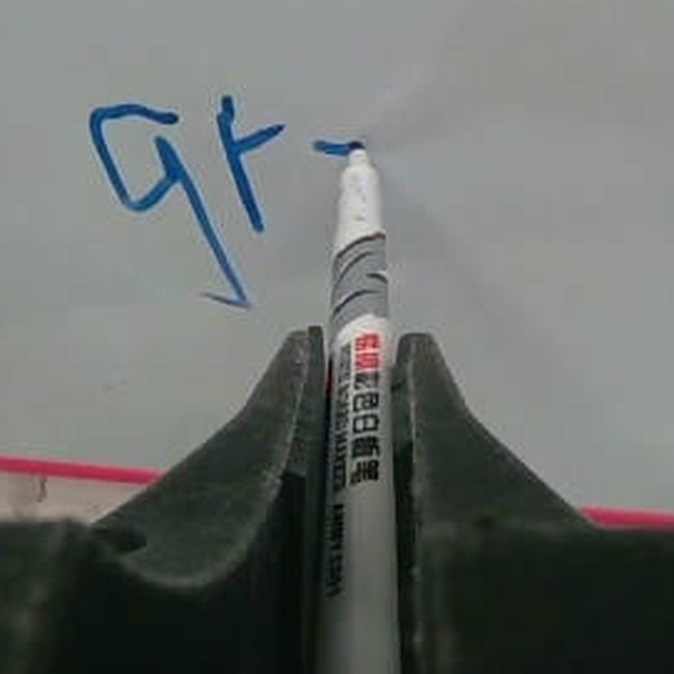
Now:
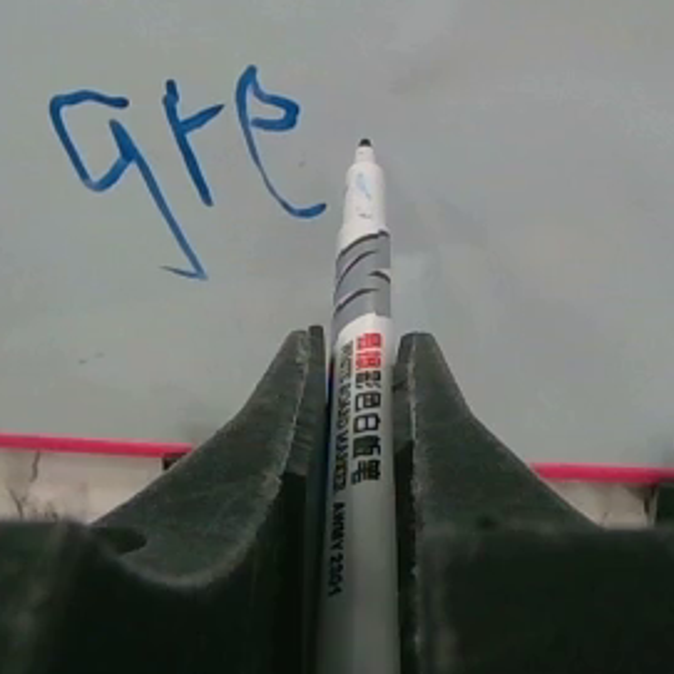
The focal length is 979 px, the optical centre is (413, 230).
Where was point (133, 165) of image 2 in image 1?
[178, 185]
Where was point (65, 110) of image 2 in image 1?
[107, 124]
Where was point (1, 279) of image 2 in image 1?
[23, 299]
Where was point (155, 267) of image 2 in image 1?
[194, 293]
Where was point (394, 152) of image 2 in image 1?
[470, 183]
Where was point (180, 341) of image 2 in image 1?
[216, 371]
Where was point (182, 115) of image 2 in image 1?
[237, 135]
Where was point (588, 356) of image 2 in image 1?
[660, 403]
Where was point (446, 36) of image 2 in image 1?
[540, 61]
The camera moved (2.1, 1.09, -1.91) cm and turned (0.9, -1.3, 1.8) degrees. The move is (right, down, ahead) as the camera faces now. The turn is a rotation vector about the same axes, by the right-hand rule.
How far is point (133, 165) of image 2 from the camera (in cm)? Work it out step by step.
Same point in image 1: (178, 185)
Lens distortion: small
With the camera's turn undone = (178, 185) rotated by (-0.9, 1.3, -1.8) degrees = (200, 208)
Disparity in x = 200 − 133 = 67 px
Pixels from centre = 200 − 413 = -213 px
Depth = (focal length × move right − pixels from centre × move ahead) / disparity = (979 × 2.1 − (-213) × (-1.91)) / 67 = (2055.9 − 406.83) / 67 = 1649.07 / 67 = 24.6 cm
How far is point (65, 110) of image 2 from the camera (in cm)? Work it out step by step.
Same point in image 1: (107, 124)
Lens distortion: small
With the camera's turn undone = (107, 124) rotated by (-0.9, 1.3, -1.8) degrees = (129, 149)
Disparity in x = 129 − 65 = 64 px
Pixels from centre = 129 − 413 = -284 px
Depth = (focal length × move right − pixels from centre × move ahead) / disparity = (979 × 2.1 − (-284) × (-1.91)) / 64 = (2055.9 − 542.44) / 64 = 1513.46 / 64 = 23.6 cm
